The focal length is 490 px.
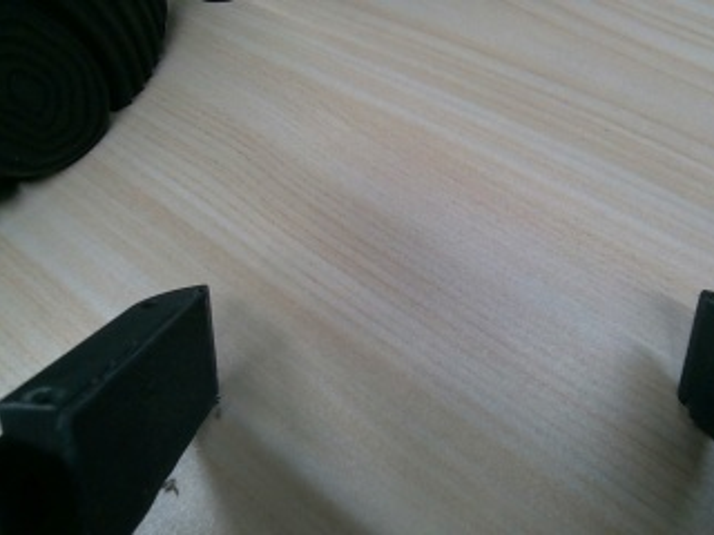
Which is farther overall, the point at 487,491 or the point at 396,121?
the point at 396,121

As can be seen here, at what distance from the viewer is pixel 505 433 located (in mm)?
92

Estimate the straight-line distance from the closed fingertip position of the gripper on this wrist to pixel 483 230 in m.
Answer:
0.020

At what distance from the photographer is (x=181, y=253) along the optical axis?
0.380 feet

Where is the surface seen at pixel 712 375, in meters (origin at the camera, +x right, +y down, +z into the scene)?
(0.057, 0.017, 0.073)

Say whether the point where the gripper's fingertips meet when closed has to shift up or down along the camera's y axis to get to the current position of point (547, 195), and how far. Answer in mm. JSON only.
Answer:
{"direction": "up", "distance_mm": 26}

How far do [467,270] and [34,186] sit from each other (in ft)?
0.360

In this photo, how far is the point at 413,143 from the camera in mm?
124

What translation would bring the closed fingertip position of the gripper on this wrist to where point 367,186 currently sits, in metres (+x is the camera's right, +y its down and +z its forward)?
(-0.016, -0.029, 0.009)

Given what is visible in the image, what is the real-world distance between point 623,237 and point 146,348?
0.329 ft

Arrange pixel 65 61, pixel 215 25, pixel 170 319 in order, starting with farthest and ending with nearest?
1. pixel 215 25
2. pixel 65 61
3. pixel 170 319

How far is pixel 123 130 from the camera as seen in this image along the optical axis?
0.441 feet

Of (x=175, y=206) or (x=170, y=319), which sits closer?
(x=170, y=319)

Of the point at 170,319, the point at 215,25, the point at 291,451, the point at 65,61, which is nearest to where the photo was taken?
the point at 170,319

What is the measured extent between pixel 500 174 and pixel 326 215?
0.044m

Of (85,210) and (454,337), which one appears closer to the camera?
(454,337)

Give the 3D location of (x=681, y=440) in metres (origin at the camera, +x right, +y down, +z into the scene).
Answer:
(0.063, 0.033, 0.088)

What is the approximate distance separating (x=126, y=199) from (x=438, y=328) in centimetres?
8.3

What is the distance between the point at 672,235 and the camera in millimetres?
106

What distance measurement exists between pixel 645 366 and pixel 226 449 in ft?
0.281

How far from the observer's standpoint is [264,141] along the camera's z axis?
0.422 ft

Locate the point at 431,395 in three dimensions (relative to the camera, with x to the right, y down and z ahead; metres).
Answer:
(0.015, 0.026, 0.096)

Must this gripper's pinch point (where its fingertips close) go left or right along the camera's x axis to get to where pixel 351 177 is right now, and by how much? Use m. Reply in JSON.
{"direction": "left", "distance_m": 0.020}

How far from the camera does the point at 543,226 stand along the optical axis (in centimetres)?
11.1

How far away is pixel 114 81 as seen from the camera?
5.16 inches

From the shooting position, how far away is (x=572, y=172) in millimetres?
116

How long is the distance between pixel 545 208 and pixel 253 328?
0.073 metres
